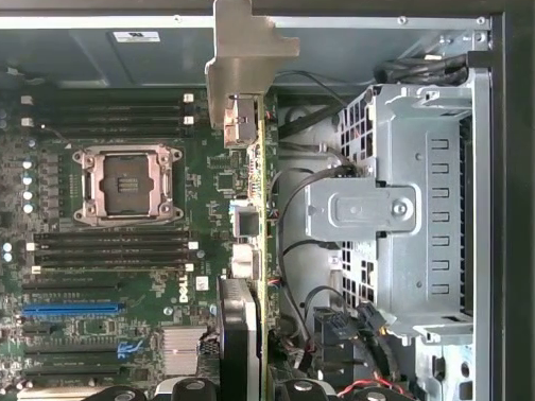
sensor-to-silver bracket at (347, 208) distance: 0.32 m
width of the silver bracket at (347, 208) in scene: 0.05 m
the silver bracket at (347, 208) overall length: 0.09 m
